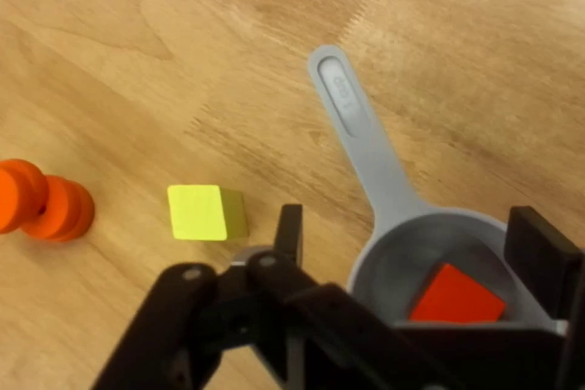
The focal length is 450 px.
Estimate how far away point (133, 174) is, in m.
0.271
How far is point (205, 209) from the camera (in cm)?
22.6
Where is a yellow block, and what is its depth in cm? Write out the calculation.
Location: (199, 213)
Edges: (170, 213), (245, 213)
Size in pixels = 245 − 170 = 75 px
Actual size ≈ 4.1 cm
Depth = focal length × actual size ÷ size in pixels = 450 × 4.1 ÷ 75 = 24.6 cm
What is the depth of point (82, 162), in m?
0.278
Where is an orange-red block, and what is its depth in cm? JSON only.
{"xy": [457, 299], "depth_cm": 20.3}
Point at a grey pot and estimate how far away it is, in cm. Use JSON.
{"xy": [396, 266], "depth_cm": 23.7}
